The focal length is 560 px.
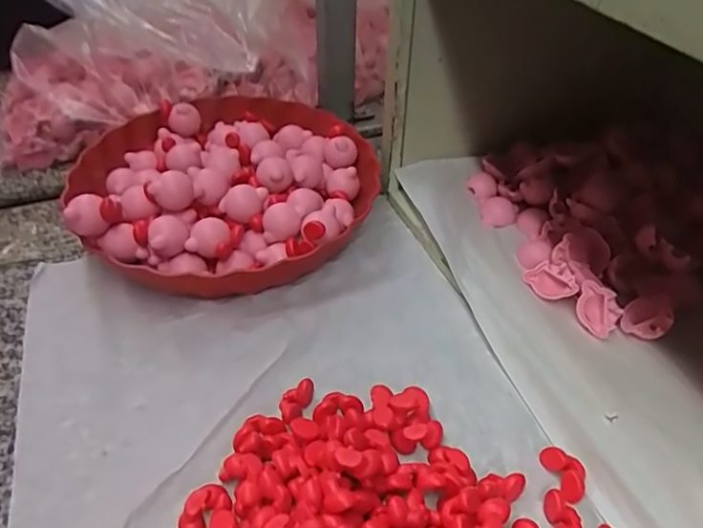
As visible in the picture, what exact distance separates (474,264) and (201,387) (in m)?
0.216

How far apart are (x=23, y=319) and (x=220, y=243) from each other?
15.4cm

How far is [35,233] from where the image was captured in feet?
1.547

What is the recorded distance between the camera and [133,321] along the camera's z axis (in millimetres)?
400

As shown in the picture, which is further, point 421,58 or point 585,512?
point 421,58

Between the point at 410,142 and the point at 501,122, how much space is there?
9.0 centimetres

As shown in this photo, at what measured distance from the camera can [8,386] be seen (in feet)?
1.186

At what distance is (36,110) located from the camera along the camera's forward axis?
51.0 cm

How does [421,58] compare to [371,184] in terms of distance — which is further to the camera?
[371,184]

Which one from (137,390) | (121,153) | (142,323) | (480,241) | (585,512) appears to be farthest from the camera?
(121,153)

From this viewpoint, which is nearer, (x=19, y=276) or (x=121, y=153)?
(x=19, y=276)

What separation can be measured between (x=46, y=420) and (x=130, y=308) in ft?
0.305

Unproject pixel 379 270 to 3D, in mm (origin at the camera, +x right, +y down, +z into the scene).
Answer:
(22, 5, 445)

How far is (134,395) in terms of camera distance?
35.8 centimetres

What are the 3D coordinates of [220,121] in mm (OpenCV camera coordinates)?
(-125, -136, 535)

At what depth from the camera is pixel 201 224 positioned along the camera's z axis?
1.338 ft

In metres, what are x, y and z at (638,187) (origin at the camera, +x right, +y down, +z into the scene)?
(0.221, -0.059, 0.432)

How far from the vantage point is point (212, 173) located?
0.433 m

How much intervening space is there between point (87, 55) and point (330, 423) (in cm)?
43.1

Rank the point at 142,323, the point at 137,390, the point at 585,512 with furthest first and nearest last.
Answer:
the point at 142,323
the point at 137,390
the point at 585,512

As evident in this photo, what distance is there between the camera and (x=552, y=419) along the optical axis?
0.343 metres

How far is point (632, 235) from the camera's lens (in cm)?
41.4

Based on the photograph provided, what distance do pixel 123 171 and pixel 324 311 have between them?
222 mm
